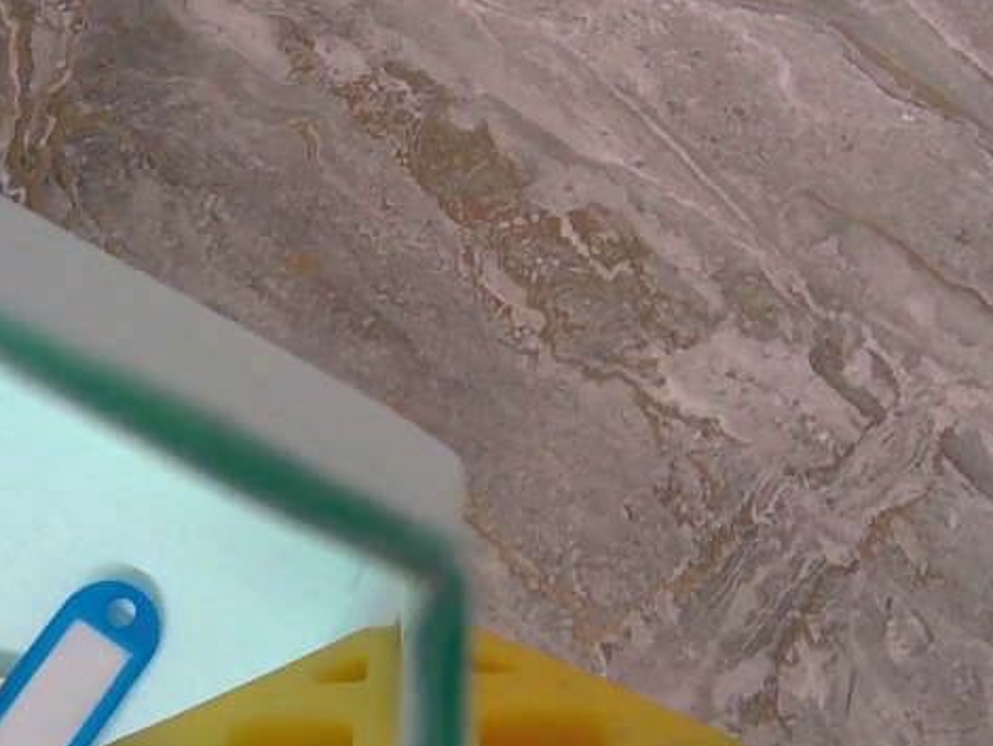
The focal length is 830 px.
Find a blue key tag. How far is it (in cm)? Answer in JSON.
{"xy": [26, 744], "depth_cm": 16.9}
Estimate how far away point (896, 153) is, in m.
0.245
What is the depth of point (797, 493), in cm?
20.9
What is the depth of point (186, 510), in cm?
19.1
